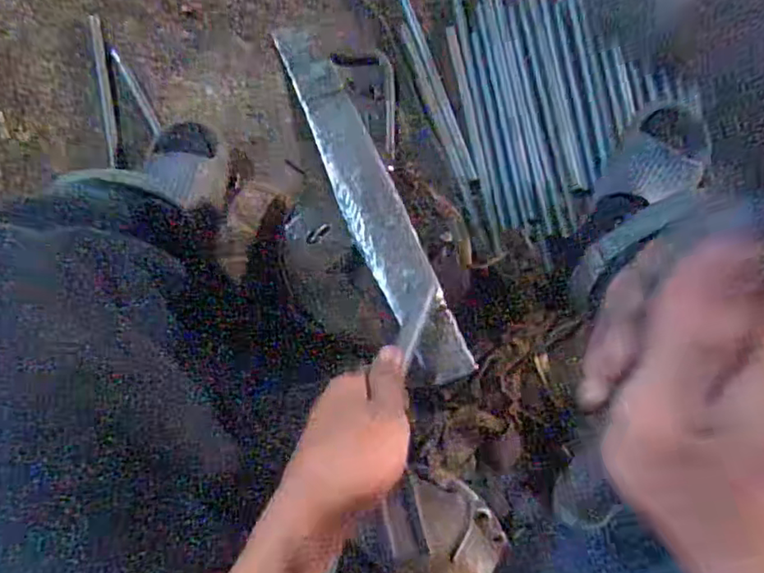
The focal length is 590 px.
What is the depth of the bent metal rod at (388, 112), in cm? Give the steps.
Edges: (332, 53), (393, 158)
Actual size ≈ 16.8 cm
Apparent size = sqrt((393 - 332)^2 + (158 - 53)^2) = 121 px
Depth = focal length * actual size / apparent size = 590 * 16.8 / 121 = 81.9 cm
